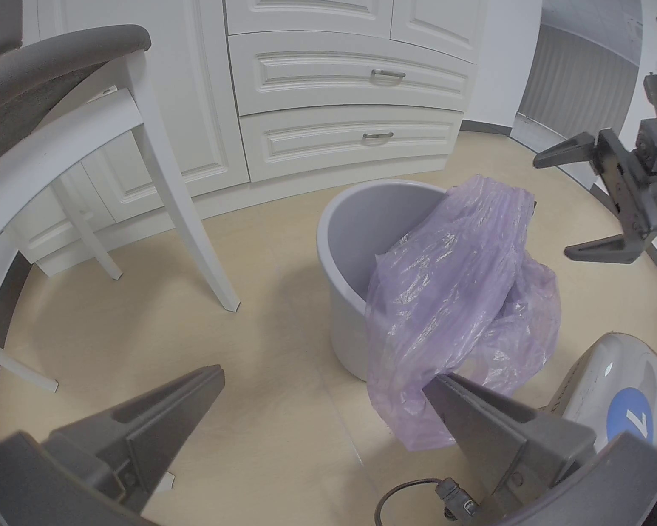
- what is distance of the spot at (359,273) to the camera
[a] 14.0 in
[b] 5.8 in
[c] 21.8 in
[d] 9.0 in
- a
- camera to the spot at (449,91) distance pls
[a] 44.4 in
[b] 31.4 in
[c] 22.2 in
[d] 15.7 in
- c
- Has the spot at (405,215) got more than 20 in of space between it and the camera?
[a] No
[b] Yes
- a
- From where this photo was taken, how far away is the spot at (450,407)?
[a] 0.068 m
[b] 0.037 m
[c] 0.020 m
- a
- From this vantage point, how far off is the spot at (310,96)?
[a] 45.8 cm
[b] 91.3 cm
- a
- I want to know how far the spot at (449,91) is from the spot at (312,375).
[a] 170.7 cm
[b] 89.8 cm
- b
